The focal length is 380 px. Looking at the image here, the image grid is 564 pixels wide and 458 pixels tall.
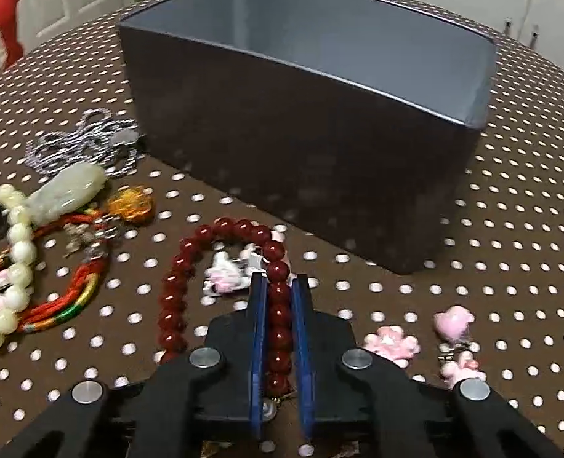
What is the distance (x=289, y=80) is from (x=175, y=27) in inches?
3.58

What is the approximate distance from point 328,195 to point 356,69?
95 mm

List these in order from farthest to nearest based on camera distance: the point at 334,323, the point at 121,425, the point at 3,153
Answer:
the point at 3,153 > the point at 334,323 > the point at 121,425

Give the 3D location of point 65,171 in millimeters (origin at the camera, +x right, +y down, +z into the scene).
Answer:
(-100, -25, 154)

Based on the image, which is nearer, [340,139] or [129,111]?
[340,139]

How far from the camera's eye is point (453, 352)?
0.12 meters

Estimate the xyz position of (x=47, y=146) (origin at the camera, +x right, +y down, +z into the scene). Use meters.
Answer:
(-0.127, -0.042, 0.175)

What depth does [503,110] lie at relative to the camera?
220 mm

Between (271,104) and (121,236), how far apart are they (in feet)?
0.26

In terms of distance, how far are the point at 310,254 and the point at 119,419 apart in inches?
3.72

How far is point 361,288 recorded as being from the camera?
13.5 cm

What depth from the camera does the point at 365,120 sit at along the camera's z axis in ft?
0.33

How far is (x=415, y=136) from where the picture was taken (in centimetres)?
9.6

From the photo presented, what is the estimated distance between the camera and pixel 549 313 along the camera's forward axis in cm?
12.6

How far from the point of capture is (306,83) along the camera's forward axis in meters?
0.10

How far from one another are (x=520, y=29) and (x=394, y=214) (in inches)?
34.22

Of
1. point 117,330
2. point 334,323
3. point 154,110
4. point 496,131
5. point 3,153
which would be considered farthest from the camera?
point 496,131

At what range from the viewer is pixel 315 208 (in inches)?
5.42

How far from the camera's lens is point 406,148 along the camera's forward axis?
100mm

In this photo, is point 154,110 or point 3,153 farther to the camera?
point 3,153

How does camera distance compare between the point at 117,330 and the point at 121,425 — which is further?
the point at 117,330

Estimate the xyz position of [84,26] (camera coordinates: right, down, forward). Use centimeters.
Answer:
(-18.9, -18.8, 28.8)
